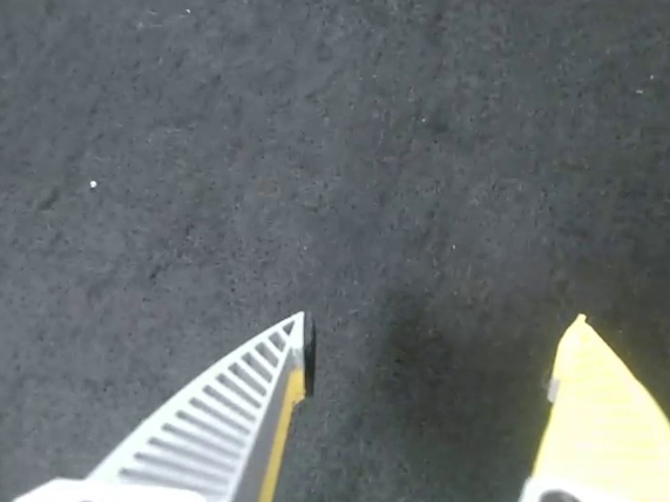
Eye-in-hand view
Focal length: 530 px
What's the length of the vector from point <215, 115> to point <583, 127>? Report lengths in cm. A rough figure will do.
Looks like 12 cm.

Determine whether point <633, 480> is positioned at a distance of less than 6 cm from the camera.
No

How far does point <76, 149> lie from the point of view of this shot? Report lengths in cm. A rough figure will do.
It's about 17 cm away.

